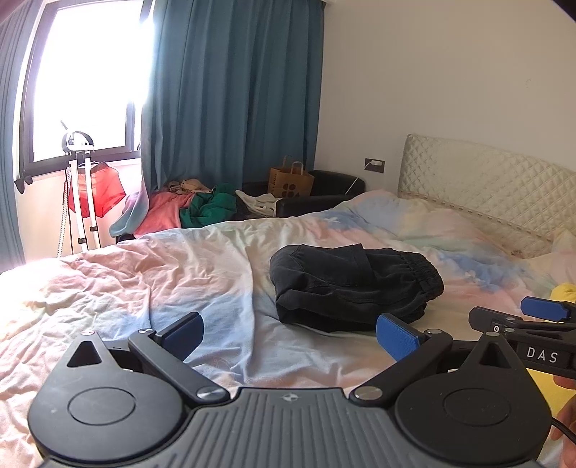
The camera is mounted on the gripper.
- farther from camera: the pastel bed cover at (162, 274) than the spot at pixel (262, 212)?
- no
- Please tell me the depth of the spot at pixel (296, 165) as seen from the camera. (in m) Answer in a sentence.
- The z-distance from the camera to the spot at pixel (296, 165) is 2.235 metres.
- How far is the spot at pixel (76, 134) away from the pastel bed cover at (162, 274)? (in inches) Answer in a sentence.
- The 3D distance between the spot at pixel (76, 134) and the pastel bed cover at (162, 274) comes to 42.4 inches.
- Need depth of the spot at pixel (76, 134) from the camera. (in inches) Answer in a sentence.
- The z-distance from the camera to the spot at pixel (76, 134) is 38.4 inches.
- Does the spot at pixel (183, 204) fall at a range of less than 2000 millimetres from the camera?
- yes
